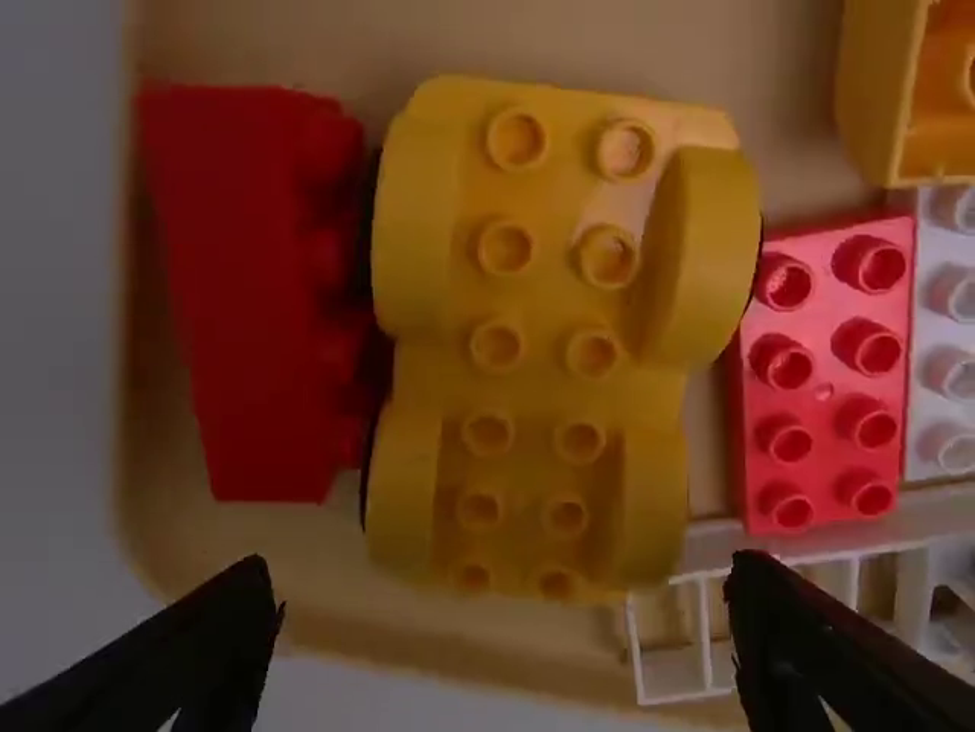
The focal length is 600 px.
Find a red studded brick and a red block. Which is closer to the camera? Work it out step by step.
Red studded brick: at (831, 374), depth ≈ 11.4 cm
Red block: at (246, 292), depth ≈ 8.7 cm
Compare the depths: 8.7 < 11.4
Answer: red block
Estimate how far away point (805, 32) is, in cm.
10.0
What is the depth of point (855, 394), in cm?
11.5
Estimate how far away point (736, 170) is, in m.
0.085
